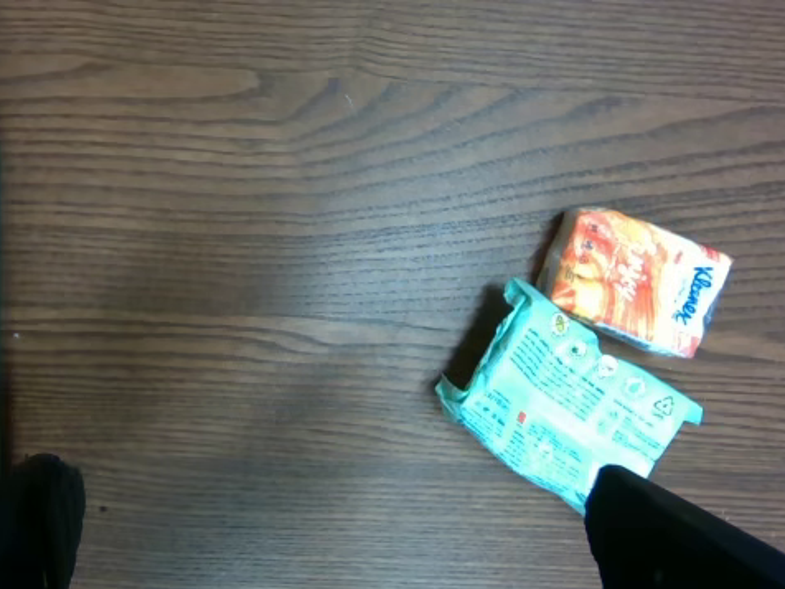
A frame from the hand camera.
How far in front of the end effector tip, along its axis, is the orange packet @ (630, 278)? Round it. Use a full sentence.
Counting only the direction the gripper points, the orange packet @ (630, 278) is ahead of the jaw tips by 16 cm.

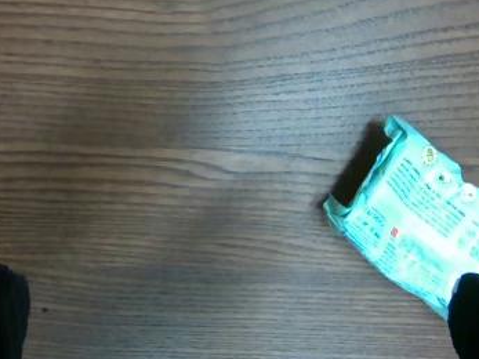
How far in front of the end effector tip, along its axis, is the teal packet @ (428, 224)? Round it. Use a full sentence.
Counting only the direction the gripper points, the teal packet @ (428, 224) is ahead of the jaw tips by 13 cm.

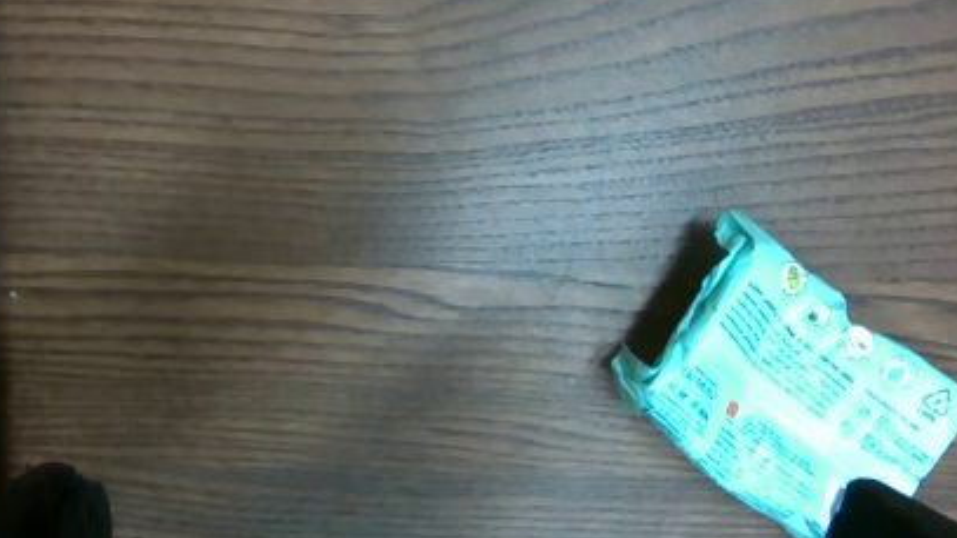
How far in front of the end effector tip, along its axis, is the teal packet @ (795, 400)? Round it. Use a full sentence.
Counting only the direction the gripper points, the teal packet @ (795, 400) is ahead of the jaw tips by 13 cm.

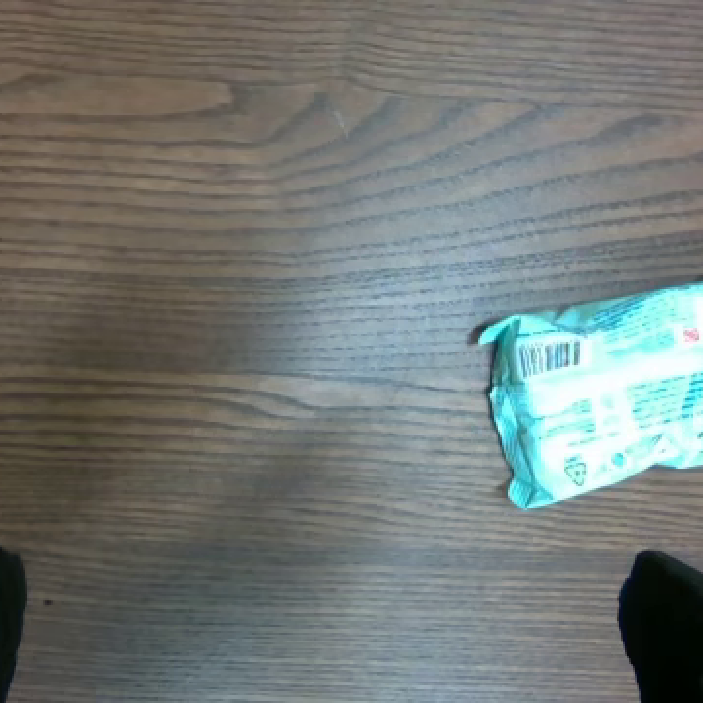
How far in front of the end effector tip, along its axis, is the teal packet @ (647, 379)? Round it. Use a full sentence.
Counting only the direction the gripper points, the teal packet @ (647, 379) is ahead of the jaw tips by 15 cm.

